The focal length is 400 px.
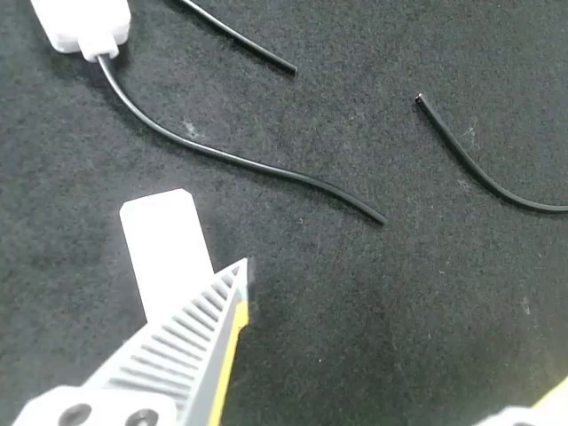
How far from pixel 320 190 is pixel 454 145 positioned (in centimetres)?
8.1

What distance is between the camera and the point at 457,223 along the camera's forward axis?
194mm

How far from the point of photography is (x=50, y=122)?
0.480ft

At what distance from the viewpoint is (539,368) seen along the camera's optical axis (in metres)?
0.19

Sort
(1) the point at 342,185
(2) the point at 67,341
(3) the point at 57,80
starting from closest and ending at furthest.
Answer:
(2) the point at 67,341 < (3) the point at 57,80 < (1) the point at 342,185

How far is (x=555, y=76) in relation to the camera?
0.25 metres

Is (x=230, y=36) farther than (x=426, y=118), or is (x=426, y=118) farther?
(x=426, y=118)

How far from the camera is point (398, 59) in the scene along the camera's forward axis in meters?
0.21

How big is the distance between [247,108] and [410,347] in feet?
0.40

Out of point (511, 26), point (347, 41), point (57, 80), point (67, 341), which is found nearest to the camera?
point (67, 341)

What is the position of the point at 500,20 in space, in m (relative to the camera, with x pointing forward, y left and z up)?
(0.250, -0.140, 0.118)

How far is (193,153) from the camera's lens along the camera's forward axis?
0.525 ft

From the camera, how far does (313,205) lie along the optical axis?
17.0 cm

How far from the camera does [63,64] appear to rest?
0.15m

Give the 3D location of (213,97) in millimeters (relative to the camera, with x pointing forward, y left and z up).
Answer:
(169, 26, 48)

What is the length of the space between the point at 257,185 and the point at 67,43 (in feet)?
0.29

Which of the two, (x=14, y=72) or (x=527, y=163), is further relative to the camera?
(x=527, y=163)

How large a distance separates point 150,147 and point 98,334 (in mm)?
69

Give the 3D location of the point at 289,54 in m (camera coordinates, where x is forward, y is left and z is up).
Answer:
(0.188, -0.007, 0.073)

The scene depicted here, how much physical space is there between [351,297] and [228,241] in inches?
2.19

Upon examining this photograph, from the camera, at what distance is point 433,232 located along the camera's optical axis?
0.19 metres

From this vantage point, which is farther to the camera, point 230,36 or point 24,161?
point 230,36

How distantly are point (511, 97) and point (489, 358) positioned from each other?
147mm
